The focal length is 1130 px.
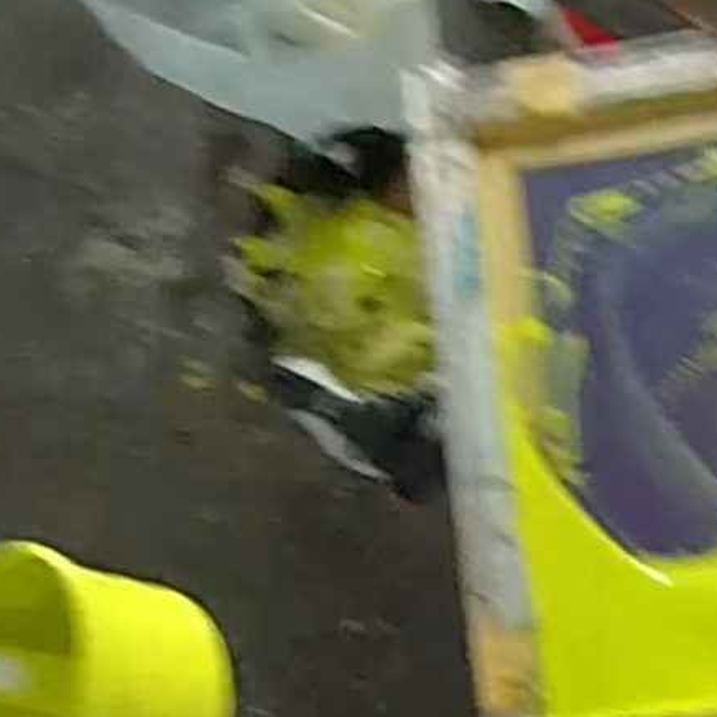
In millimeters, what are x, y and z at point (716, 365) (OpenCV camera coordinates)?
(237, 5, 729)

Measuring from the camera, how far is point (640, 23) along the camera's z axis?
0.804m

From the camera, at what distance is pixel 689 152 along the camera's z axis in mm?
773

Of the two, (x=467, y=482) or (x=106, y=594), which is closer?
(x=106, y=594)

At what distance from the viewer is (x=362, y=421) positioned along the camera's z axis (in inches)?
44.44

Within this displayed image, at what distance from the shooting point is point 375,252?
3.928ft

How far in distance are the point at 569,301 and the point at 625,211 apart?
7.4 cm

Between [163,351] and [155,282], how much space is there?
0.089 m

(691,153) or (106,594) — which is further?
(691,153)

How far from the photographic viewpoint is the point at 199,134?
5.210ft

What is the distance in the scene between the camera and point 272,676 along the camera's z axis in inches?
56.63

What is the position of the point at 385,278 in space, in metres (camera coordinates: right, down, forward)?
(0.030, -0.083, 1.195)

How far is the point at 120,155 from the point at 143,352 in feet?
0.955

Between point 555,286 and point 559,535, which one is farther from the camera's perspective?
point 555,286

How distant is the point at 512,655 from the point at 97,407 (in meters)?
0.959

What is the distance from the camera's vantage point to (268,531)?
1474 mm

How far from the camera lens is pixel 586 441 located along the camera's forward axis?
2.437 feet

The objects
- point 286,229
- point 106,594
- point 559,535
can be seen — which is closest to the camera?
point 106,594

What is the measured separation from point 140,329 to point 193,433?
15.0cm

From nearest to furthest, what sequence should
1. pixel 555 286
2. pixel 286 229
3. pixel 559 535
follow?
1. pixel 559 535
2. pixel 555 286
3. pixel 286 229

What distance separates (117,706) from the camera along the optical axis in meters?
0.399

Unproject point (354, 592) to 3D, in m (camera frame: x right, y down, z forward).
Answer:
(-0.003, 0.297, 1.436)

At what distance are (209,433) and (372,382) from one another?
389 millimetres
